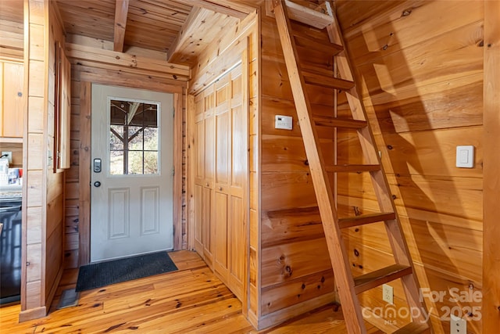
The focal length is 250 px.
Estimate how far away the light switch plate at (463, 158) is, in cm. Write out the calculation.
Opposite edges: (465, 145), (465, 168)
Actual span: about 12.2 cm
Apparent span = 168 - 145 = 23 px
Depth = focal length * actual span / apparent span = 250 * 12.2 / 23 = 132.6 cm
